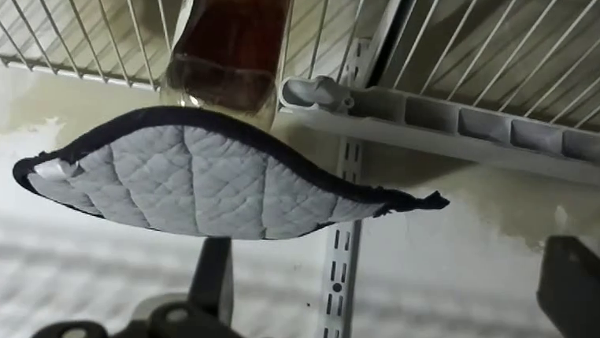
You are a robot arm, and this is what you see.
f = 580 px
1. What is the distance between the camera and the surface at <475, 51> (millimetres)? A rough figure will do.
469
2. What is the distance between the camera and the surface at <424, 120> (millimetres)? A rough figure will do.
524
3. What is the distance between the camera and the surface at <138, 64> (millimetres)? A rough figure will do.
579
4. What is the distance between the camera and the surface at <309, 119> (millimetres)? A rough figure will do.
547
